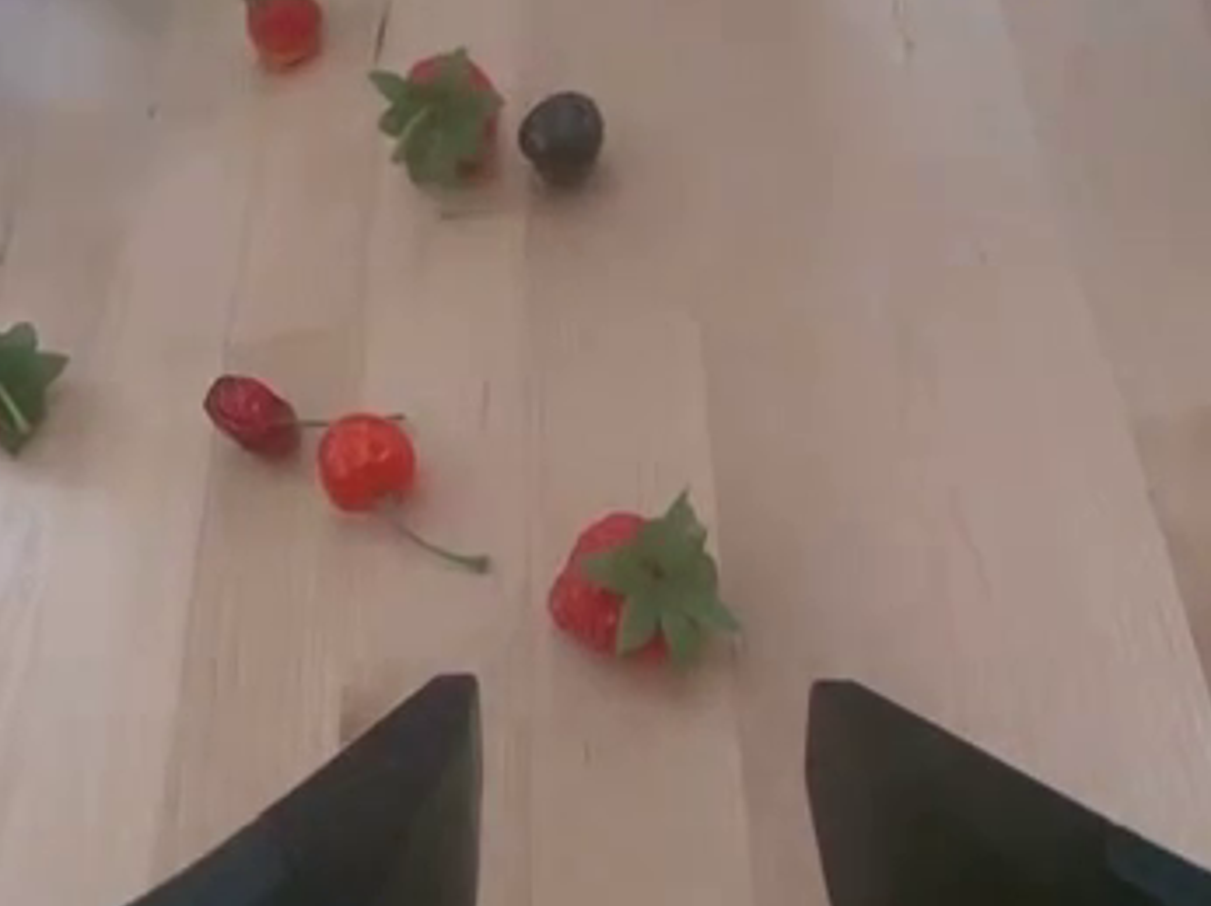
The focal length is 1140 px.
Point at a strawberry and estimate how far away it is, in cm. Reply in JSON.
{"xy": [635, 606], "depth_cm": 23.8}
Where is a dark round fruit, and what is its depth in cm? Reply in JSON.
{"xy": [565, 134], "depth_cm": 31.5}
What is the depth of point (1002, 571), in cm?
24.3
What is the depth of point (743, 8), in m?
0.342
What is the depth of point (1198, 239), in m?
0.265
